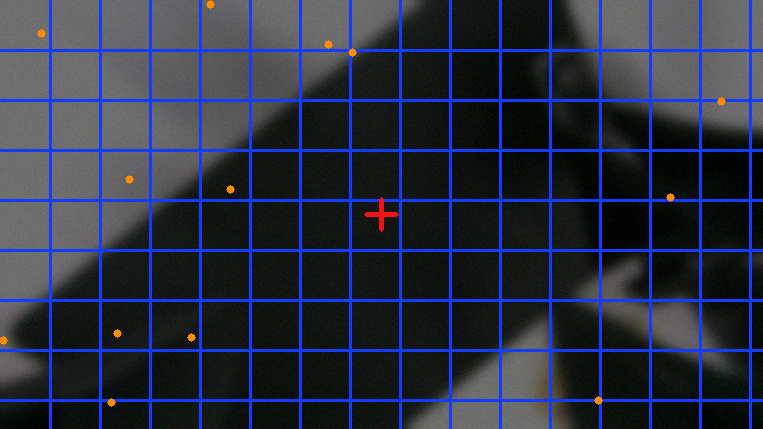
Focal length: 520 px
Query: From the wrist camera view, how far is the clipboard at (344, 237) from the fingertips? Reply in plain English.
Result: I'd put it at 12.4 centimeters.
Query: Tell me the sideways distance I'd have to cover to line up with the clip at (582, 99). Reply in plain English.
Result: Close to 9.3 centimeters right.
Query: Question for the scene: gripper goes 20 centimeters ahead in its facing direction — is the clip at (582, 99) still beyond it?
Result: no
